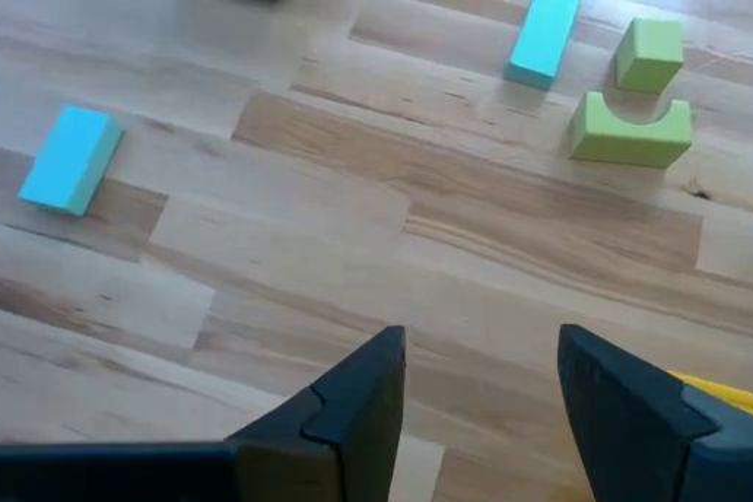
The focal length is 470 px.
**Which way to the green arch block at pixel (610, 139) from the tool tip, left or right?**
right

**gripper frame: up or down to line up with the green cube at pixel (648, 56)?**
up

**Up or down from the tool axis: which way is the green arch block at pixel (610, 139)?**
up

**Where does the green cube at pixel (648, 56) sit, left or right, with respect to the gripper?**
right

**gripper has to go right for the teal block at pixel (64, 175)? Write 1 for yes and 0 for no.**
0

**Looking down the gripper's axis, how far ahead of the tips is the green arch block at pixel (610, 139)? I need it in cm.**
18.1

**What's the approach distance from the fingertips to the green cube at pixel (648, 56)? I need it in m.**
0.209

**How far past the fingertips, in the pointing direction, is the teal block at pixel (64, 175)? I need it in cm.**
17.2

